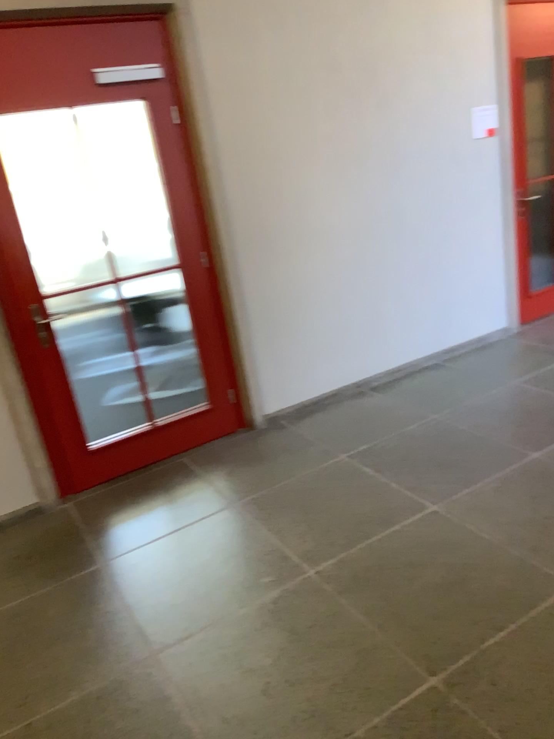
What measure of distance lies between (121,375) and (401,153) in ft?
7.66

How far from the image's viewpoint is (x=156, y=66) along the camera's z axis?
3.17m

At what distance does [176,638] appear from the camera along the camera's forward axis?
2.23 meters

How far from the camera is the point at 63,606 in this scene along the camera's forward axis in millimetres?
2498

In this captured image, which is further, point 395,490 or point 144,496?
point 144,496

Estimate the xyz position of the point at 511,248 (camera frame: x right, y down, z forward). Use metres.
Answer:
(1.77, -0.85, 4.60)

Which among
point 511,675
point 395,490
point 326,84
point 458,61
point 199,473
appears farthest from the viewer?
point 458,61

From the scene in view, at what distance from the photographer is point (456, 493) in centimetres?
283

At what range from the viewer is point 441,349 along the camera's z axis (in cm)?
452

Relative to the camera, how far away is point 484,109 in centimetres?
421

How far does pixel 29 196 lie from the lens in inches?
119

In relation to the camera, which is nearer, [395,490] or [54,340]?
[395,490]

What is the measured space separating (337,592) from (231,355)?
179 cm

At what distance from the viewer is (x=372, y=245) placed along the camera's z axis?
4.10 metres

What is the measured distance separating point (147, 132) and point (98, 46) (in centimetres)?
46

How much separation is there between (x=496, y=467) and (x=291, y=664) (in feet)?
4.88

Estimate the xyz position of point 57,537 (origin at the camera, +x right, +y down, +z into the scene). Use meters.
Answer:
(-1.08, 0.87, 3.01)

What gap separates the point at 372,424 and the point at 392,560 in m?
1.30

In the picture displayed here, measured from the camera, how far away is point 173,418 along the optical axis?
3688 mm

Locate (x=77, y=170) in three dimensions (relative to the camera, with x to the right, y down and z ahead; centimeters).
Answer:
(-100, -96, 308)

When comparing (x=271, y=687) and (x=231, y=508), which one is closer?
(x=271, y=687)

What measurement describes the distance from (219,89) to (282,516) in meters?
2.31

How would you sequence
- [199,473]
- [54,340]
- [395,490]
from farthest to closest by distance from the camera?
1. [199,473]
2. [54,340]
3. [395,490]
